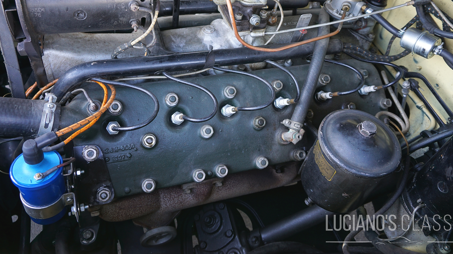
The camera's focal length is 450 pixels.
Query: Work out how long the hose clamp seen at (47, 116) is. [mm] Answer in a sentence.
Result: A ruler laid along the hose clamp seen at (47, 116) would read about 55 mm.
Query: how far away is the hose clamp seen at (47, 116) from the camera in this shot
[mm] Answer in a sentence.
Result: From where the picture was taken, the hose clamp seen at (47, 116) is about 585 mm away.
